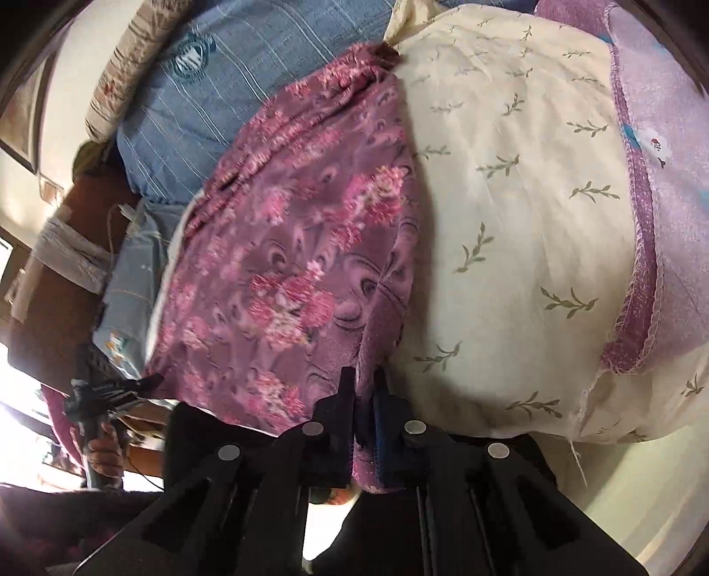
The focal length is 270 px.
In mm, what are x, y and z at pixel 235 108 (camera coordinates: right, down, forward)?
(-264, -409, 430)

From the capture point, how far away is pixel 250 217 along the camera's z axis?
288 millimetres

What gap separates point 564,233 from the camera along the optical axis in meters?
0.095

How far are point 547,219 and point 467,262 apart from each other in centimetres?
4.6

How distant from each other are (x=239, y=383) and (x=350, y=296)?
13.8cm

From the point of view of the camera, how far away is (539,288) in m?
0.099

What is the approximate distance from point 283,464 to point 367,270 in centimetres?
12.1

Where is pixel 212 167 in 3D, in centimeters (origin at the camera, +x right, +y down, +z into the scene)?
(-36.1, -32.8, 54.6)

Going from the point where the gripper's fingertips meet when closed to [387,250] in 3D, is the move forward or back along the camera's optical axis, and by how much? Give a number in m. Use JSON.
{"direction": "forward", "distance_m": 0.030}

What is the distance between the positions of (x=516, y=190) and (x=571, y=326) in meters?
0.072

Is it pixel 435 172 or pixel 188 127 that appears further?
pixel 188 127

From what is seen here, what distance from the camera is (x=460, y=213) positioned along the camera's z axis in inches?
5.29

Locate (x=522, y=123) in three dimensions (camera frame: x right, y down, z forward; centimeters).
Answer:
(9.9, -10.9, 12.0)

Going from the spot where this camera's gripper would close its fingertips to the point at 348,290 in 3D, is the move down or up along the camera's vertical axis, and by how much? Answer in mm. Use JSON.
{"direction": "up", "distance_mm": 43}

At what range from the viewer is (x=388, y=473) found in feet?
0.217

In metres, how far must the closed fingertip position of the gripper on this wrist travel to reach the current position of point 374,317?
0.030

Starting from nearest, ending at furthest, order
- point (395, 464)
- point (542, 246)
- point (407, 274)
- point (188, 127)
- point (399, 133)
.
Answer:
point (395, 464), point (542, 246), point (407, 274), point (399, 133), point (188, 127)

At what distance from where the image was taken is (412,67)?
222mm

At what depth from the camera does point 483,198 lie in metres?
0.127

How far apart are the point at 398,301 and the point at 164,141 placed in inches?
30.64

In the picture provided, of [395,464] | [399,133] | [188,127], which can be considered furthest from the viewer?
[188,127]

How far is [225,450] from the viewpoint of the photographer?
0.216 ft

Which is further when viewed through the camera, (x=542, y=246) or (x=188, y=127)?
(x=188, y=127)

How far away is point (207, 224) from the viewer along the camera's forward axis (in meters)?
0.388

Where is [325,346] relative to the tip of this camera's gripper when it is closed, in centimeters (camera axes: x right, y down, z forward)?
(-2.2, -0.8, 4.1)

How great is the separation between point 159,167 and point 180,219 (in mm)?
177

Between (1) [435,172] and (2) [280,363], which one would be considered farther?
(2) [280,363]
